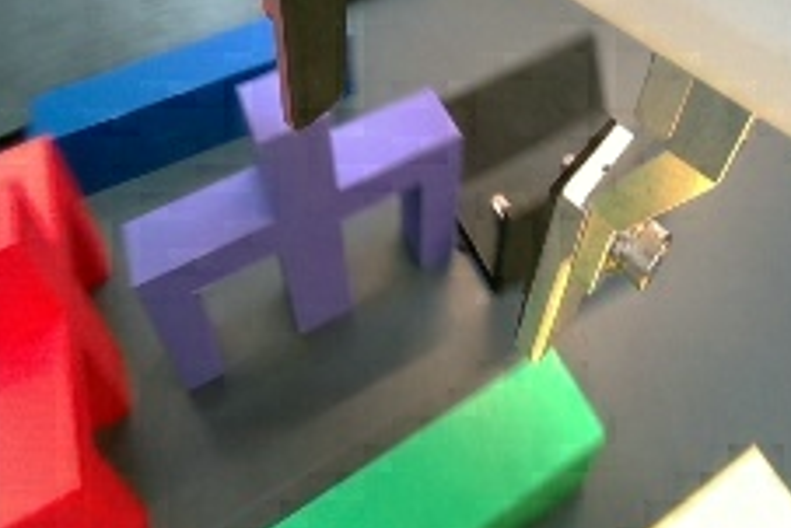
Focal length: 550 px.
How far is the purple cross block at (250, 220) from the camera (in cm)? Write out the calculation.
True size ≈ 15.3 cm
Endpoints: (130, 279), (451, 123)
Size in the image = √((451 - 130)² + (279 - 123)²) = 357 px
Depth = focal length · true size / size in the image = 550 · 15.3 / 357 = 23.6 cm
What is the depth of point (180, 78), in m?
0.338
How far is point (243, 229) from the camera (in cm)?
23.8
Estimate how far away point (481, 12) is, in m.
0.414
